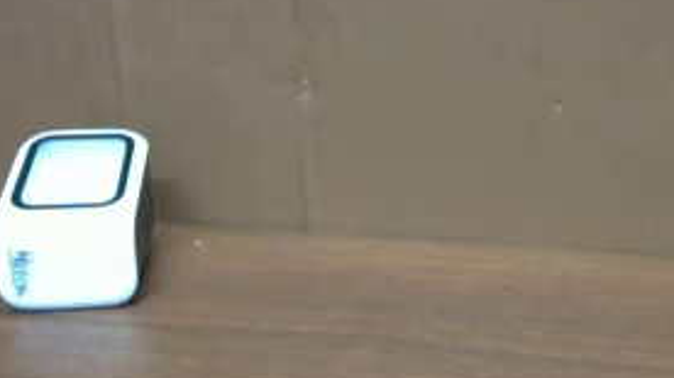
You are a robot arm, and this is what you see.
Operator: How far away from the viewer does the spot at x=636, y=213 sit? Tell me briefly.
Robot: Estimated at 590 mm.
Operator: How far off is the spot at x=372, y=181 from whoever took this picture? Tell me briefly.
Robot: 633 mm or so.
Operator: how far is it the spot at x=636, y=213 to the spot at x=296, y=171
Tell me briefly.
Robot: It comes to 269 mm.
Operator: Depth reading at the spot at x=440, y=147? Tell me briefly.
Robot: Somewhere near 610 mm.
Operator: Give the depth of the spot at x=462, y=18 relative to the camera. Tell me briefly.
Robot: About 574 mm.
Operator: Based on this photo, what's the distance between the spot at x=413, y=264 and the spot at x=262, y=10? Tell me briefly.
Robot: Best guess: 218 mm.
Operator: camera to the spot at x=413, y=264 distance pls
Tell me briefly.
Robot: Its depth is about 593 mm.
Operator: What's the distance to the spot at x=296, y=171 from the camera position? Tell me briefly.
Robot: Depth: 645 mm.
